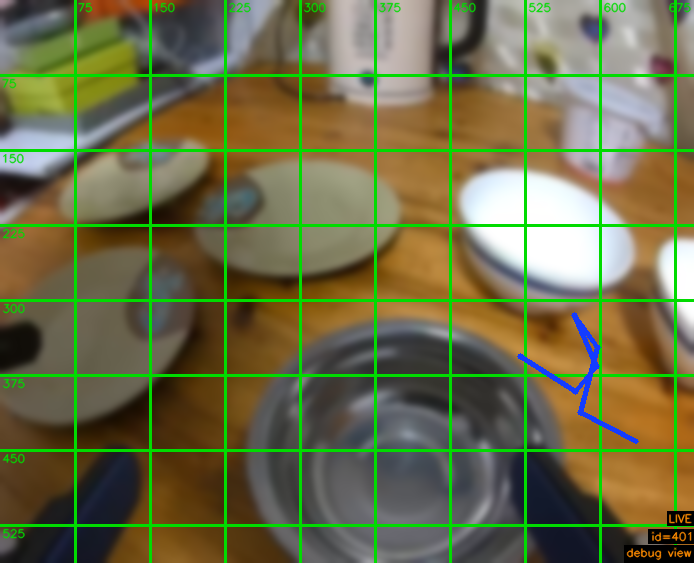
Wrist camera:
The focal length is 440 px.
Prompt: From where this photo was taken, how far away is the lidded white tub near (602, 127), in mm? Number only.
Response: 369

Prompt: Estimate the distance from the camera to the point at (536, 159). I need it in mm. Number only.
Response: 436

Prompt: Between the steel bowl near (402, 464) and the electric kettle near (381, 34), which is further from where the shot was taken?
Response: electric kettle

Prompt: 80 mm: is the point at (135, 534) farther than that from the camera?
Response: yes

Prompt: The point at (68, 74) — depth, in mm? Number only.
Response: 493

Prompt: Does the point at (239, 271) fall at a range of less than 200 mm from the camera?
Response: no

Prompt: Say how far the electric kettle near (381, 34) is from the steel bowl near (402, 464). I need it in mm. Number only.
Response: 473

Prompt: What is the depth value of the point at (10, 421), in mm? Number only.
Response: 203

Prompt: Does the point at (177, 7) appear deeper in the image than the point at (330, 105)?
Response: yes

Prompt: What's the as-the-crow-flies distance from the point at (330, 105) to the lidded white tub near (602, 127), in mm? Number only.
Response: 326

